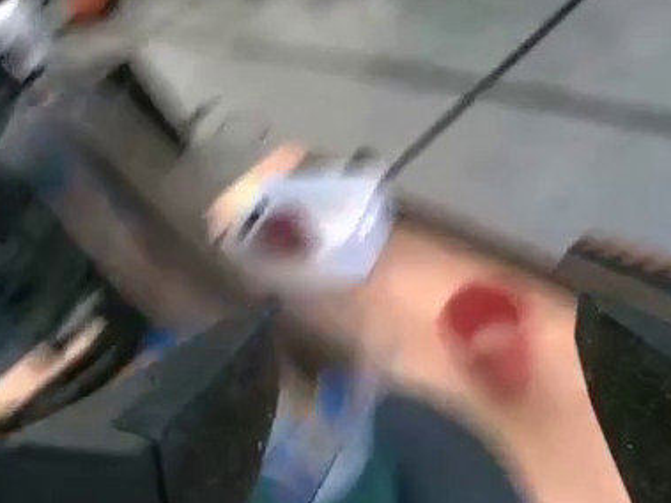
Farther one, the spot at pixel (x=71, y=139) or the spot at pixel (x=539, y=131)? the spot at pixel (x=539, y=131)
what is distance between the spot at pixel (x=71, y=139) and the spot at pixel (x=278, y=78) 3.069 meters
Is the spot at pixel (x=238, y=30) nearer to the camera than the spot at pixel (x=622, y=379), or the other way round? the spot at pixel (x=622, y=379)
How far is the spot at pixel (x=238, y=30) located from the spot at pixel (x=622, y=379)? 4.516 meters
